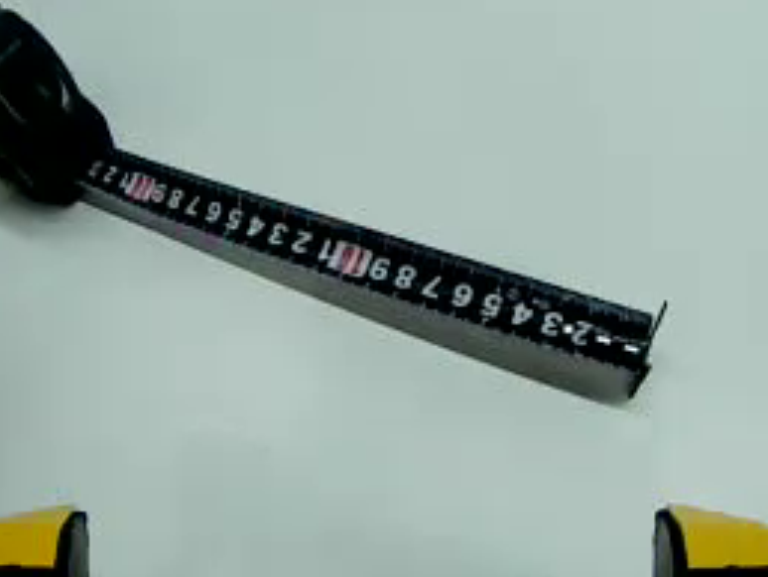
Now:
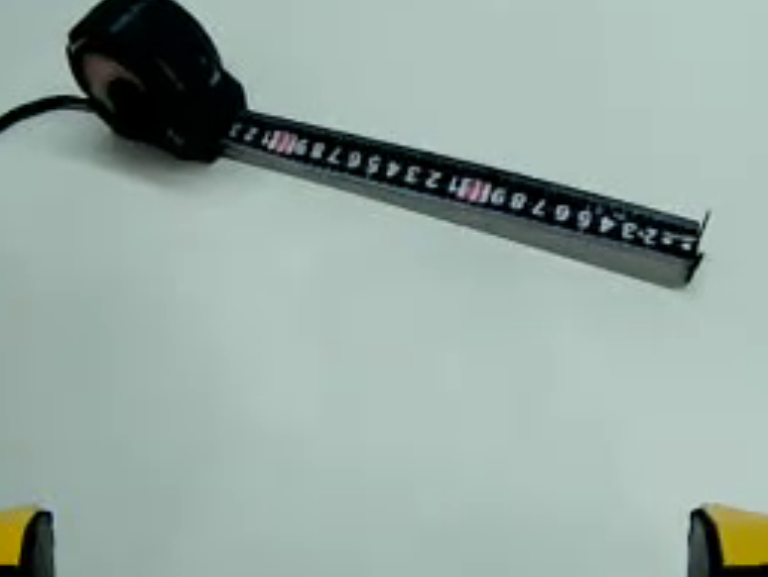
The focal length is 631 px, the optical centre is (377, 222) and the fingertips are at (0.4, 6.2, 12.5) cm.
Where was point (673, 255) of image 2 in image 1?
[613, 363]
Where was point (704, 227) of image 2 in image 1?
[656, 325]
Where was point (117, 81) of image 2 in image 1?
out of view
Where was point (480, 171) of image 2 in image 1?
[357, 233]
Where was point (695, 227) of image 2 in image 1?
[645, 324]
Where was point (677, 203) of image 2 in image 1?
[621, 288]
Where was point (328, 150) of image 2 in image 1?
[187, 199]
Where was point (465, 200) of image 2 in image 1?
[339, 273]
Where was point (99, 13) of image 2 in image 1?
out of view
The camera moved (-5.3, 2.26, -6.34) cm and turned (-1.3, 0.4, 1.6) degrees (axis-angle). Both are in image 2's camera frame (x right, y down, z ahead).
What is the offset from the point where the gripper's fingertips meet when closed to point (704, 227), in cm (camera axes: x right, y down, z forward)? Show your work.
Same point in image 1: (656, 325)
Lens distortion: too large to triangulate
Depth ≈ 24.2 cm
Right of the camera ≈ 13.8 cm
Down from the camera ≈ 0.2 cm
From the fingertips = (right, down, depth) - fingertips = (13.8, 0.2, 24.2) - (0.4, 6.2, 12.5) = (13.4, -6.0, 11.7) cm
Between the fingers? no
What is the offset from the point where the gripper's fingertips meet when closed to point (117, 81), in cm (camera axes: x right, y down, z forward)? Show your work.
Same point in image 1: out of view, so can't triangulate
Depth ≈ 29.5 cm
Right of the camera ≈ -13.1 cm
Down from the camera ≈ -7.1 cm
From the fingertips = (right, down, depth) - fingertips = (-13.1, -7.1, 29.5) - (0.4, 6.2, 12.5) = (-13.5, -13.3, 17.0) cm
Between the fingers? no
